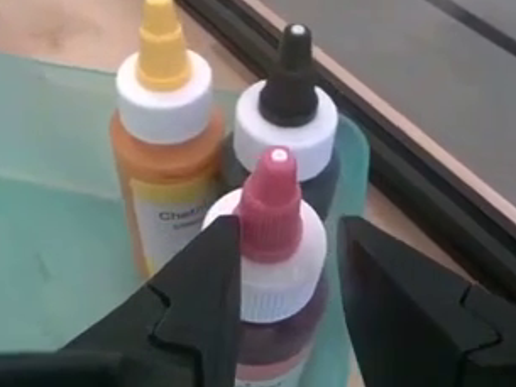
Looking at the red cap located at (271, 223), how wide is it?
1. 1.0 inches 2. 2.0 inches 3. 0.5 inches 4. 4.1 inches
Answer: 3. 0.5 inches
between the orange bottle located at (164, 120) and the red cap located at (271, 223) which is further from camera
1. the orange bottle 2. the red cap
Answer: 1. the orange bottle
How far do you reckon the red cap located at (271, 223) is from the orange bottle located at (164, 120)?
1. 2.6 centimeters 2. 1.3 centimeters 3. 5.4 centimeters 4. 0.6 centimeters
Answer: 3. 5.4 centimeters
